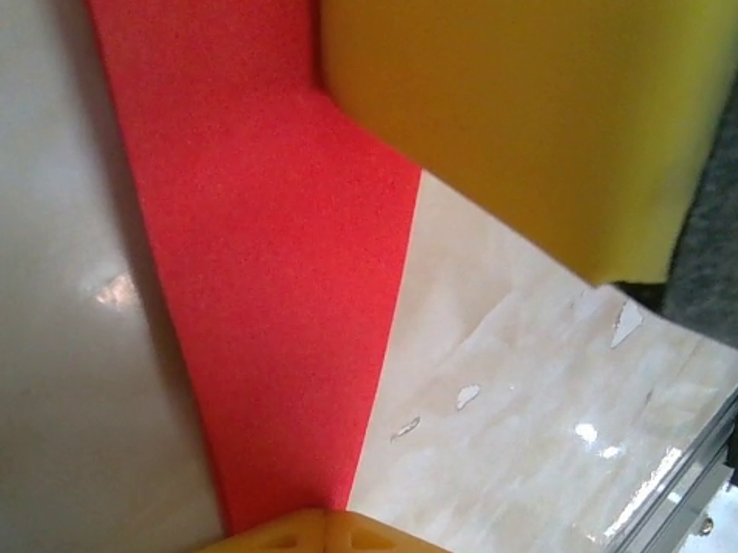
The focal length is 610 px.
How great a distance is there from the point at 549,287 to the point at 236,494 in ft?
0.239

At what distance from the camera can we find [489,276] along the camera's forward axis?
10.4cm

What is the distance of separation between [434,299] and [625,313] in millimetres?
77

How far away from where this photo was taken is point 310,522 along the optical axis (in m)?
0.082

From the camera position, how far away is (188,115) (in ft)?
0.185

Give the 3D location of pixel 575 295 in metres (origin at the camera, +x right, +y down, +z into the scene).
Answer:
(0.042, 0.004, 0.129)

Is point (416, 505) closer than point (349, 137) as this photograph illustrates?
No

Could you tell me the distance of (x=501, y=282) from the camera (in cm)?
10.7

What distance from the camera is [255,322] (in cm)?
6.9

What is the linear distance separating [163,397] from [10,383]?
0.016m

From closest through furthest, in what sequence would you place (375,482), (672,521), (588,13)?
(588,13) < (375,482) < (672,521)

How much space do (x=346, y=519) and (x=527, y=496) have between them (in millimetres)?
77

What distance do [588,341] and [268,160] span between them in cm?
10.2

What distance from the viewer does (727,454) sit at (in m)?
0.302

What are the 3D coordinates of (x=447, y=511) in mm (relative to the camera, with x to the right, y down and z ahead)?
(16, 47, 120)

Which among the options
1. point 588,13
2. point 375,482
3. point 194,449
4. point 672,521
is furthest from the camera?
point 672,521

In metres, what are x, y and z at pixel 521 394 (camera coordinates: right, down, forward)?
(0.031, 0.024, 0.126)

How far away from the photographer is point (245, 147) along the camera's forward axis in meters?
0.061

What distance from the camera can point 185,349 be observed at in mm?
64

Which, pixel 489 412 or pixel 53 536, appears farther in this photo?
pixel 489 412

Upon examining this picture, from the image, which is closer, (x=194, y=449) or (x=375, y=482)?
(x=194, y=449)

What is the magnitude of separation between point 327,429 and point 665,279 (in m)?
0.049

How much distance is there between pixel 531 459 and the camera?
14.0cm
